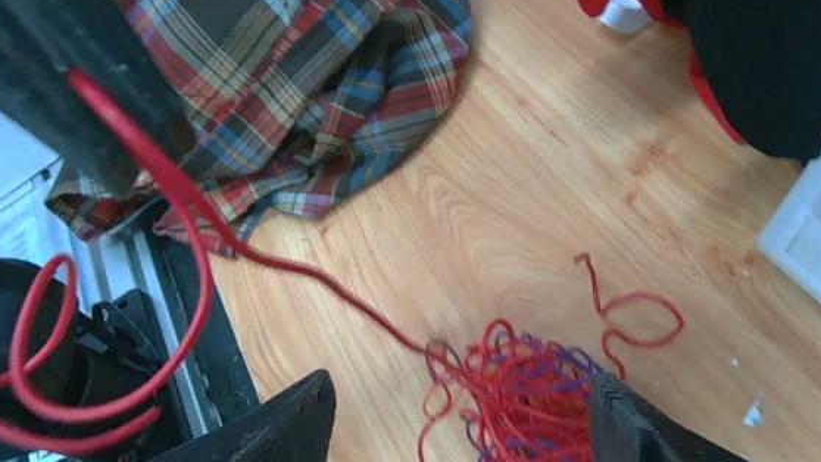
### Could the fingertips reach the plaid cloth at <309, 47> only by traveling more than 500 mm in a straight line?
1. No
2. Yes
1

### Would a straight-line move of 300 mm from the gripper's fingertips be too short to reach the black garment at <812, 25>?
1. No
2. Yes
1

